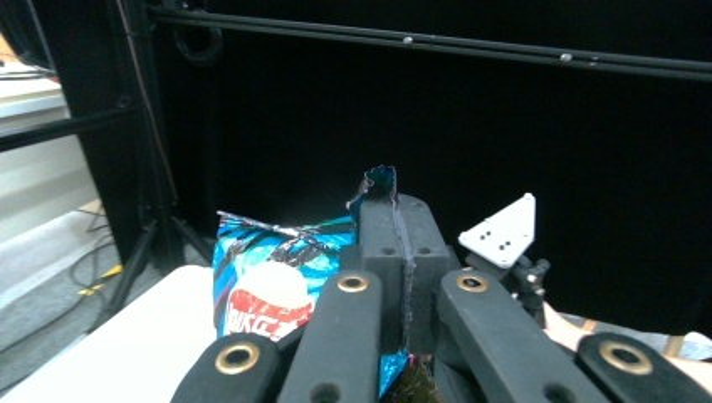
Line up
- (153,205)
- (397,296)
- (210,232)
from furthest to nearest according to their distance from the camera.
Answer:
1. (210,232)
2. (153,205)
3. (397,296)

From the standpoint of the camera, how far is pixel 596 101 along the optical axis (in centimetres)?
102.2

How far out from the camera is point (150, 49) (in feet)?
3.898

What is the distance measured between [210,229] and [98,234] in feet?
2.096

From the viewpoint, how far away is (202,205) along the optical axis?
156.3 cm

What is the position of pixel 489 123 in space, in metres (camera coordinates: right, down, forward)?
(0.411, -0.243, 1.124)

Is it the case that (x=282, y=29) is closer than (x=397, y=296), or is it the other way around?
(x=397, y=296)

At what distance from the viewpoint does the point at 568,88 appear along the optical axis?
1.027 m

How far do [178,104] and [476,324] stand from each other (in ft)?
4.946

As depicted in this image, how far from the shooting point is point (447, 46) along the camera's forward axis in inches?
40.22

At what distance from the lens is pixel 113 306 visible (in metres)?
1.337

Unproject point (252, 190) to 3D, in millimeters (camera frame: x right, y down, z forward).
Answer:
(-421, -46, 1484)

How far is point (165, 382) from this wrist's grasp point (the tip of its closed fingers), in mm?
439

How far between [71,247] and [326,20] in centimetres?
152.1

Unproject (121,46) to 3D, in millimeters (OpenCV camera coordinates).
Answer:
(-740, -492, 1141)

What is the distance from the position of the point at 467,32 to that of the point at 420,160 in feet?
1.340

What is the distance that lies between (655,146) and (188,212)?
5.445 feet

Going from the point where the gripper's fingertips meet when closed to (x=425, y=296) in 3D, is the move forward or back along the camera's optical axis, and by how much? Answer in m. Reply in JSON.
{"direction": "back", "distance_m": 0.029}

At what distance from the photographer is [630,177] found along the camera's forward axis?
1079 mm

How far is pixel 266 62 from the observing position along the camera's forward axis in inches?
48.89

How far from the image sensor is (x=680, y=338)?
50.35 inches

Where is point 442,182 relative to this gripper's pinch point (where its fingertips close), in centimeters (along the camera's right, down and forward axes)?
(28.4, -7.5, 113.1)

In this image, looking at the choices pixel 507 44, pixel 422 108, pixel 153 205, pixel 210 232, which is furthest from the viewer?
pixel 210 232

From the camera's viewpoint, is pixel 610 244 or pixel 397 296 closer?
pixel 397 296

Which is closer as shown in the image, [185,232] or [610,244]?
[610,244]

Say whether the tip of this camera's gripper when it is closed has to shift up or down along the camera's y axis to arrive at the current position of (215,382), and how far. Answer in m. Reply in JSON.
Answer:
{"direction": "down", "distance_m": 0.018}

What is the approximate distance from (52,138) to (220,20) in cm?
59.7
